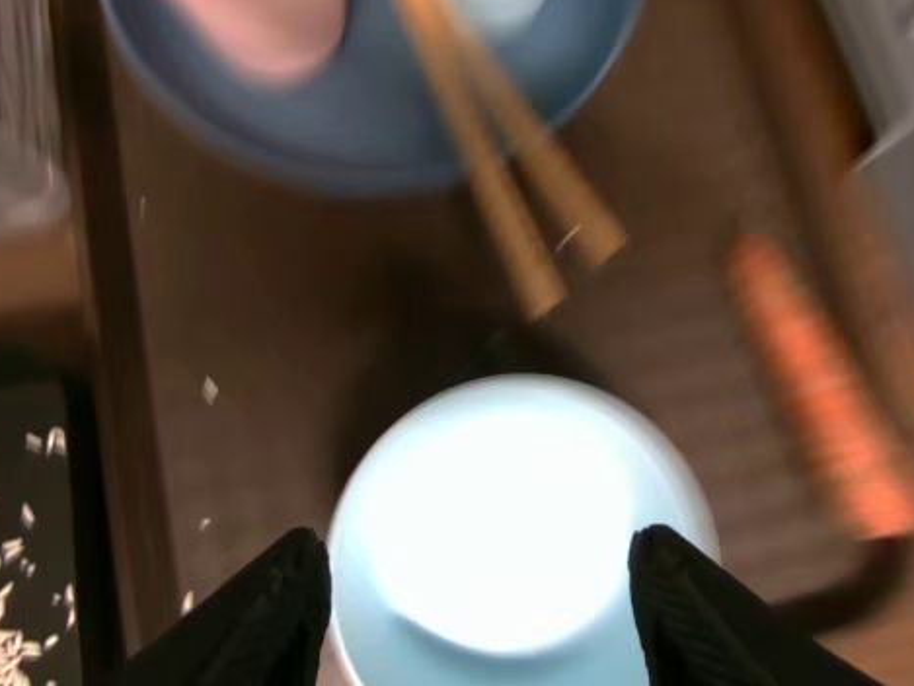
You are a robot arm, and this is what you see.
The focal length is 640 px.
**If we only count the gripper's forward direction, how far is the light-blue bowl located at (394, 655) from the fingertips?**
Roughly 71 millimeters.

**Q: lateral offset of the light-blue bowl located at (394, 655) from the end effector's fingertips.**
Left 26 millimeters.

**Where is the light-blue bowl located at (394, 655) vertically relative to where my hand is pointing, in the wrist camera image?**
Down 116 millimeters.

